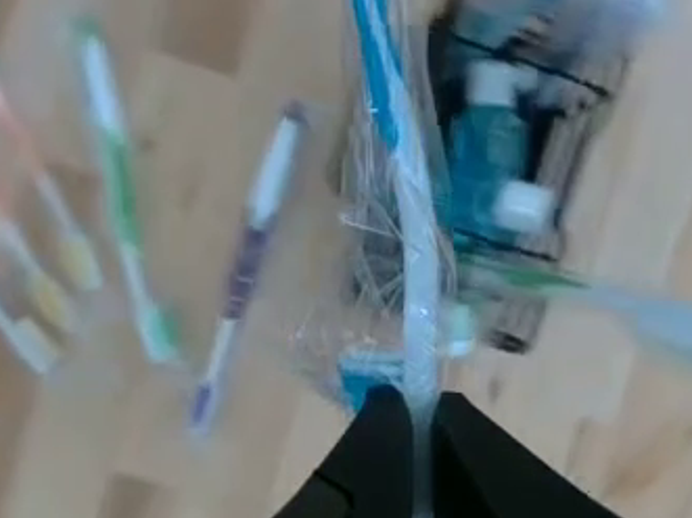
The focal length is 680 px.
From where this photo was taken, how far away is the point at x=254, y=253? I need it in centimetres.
roughly 37.1 cm

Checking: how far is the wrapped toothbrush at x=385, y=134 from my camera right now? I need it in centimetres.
roughly 12.3 cm

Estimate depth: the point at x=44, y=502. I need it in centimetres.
roughly 36.7 cm

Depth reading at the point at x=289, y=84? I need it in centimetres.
roughly 37.2 cm

